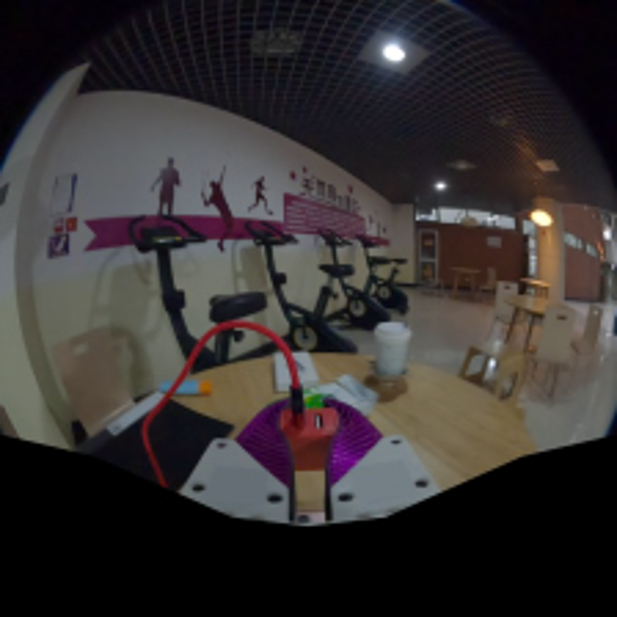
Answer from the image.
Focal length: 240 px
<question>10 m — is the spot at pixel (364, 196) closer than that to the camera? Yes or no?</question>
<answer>yes</answer>
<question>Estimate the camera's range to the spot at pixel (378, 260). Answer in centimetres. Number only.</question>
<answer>305.5</answer>
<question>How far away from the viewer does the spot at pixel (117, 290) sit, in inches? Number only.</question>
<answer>52.4</answer>
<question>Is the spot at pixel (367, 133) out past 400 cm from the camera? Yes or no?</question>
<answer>no</answer>
